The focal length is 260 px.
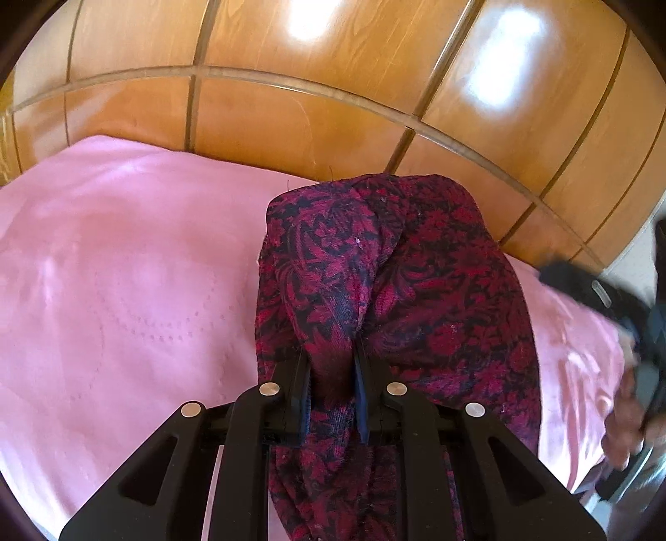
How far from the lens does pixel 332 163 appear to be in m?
0.387

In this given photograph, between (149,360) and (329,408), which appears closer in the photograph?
(329,408)

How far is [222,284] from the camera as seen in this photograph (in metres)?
0.220

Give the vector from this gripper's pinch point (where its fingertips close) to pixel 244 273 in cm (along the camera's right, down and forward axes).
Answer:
(-8.4, -3.8, 10.6)

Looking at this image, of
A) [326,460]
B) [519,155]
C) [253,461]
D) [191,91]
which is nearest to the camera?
[253,461]

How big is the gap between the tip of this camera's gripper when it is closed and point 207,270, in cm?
15.6

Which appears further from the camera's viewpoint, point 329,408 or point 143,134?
point 143,134

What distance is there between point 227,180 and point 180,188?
2.82 inches

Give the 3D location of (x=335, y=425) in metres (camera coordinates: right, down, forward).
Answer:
(0.001, 0.063, 0.095)

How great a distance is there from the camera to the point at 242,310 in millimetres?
212

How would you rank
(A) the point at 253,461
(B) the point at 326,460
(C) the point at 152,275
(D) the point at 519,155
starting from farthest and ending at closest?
(D) the point at 519,155, (C) the point at 152,275, (B) the point at 326,460, (A) the point at 253,461

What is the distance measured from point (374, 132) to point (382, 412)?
15.21 inches

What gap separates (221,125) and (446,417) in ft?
1.413

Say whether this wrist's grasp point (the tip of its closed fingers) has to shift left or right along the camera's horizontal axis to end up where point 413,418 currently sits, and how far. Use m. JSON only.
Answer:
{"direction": "right", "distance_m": 0.023}

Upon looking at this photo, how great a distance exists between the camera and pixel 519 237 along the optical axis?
54.2 centimetres

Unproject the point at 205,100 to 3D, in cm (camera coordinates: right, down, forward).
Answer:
(-19.0, -26.3, 28.3)

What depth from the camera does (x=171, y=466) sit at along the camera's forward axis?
0.130 feet

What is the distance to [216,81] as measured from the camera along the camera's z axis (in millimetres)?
261

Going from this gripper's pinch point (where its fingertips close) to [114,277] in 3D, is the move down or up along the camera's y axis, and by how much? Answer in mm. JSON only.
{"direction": "up", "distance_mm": 34}

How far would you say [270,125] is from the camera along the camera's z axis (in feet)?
1.082

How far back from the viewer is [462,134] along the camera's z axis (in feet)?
1.134

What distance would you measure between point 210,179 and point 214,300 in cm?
20.4

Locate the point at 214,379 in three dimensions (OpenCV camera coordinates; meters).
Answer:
(-0.088, 0.077, 0.168)

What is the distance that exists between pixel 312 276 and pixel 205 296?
0.484 feet

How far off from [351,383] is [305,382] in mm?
24

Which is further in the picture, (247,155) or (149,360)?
(247,155)

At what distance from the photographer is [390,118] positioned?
0.330m
